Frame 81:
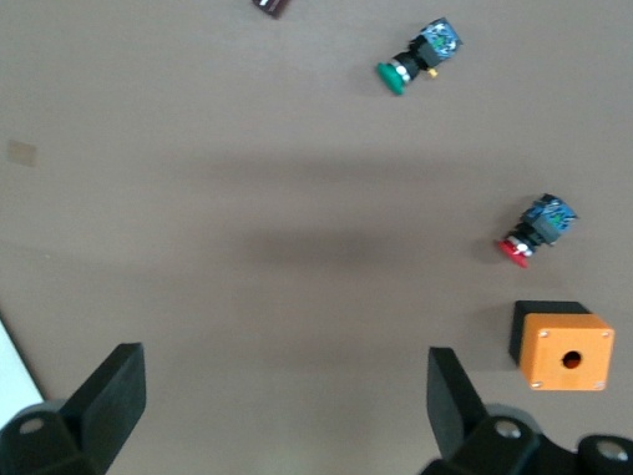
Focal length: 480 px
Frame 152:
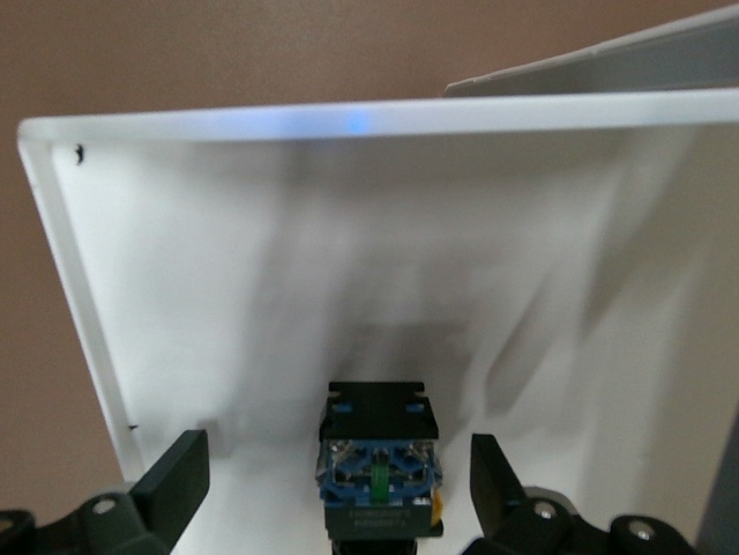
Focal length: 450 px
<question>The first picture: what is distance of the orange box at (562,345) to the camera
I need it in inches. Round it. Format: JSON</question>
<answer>{"estimate_in": 19}</answer>
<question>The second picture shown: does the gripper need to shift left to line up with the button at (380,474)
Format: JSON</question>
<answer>{"estimate": false}</answer>
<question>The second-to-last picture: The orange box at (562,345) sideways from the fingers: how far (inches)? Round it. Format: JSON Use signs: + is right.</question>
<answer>{"right_in": 10}</answer>
